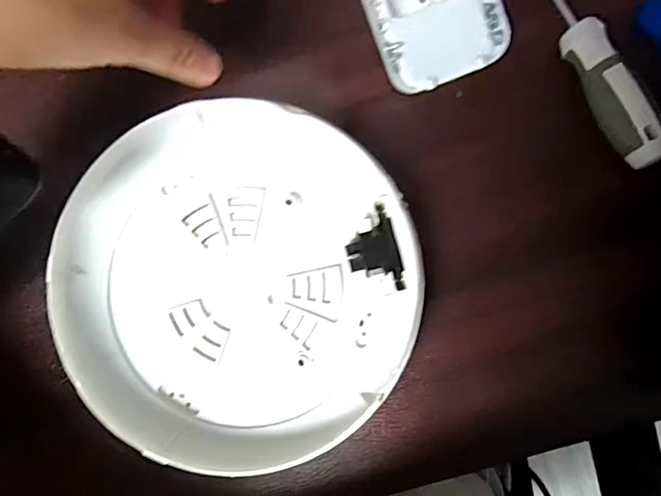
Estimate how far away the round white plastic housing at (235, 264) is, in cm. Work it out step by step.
Opposite edges: (44, 288), (425, 288)
Real span ~ 22.4 cm
Span in the image = 425 - 44 = 381 px
Focal length ~ 490 px
Depth = focal length * real span / span in the image = 490 * 22.4 / 381 = 28.8 cm
